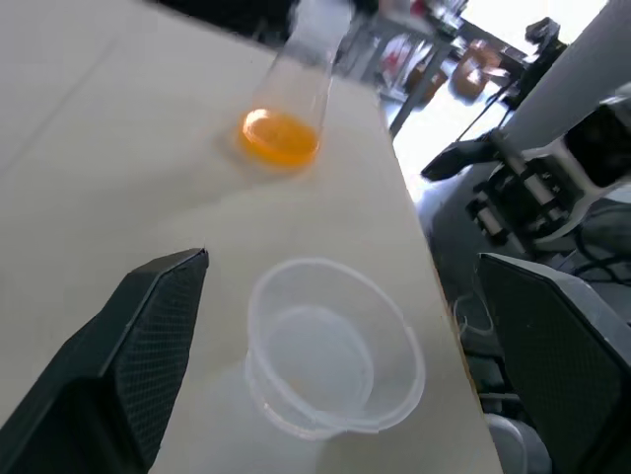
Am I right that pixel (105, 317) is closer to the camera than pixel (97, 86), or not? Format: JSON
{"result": true}
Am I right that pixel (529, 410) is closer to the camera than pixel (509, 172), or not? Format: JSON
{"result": true}
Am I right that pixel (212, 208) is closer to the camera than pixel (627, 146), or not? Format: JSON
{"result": false}
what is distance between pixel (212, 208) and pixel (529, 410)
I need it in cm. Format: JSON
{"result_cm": 28.3}
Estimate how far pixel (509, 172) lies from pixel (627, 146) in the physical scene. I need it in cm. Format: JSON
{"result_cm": 7.0}
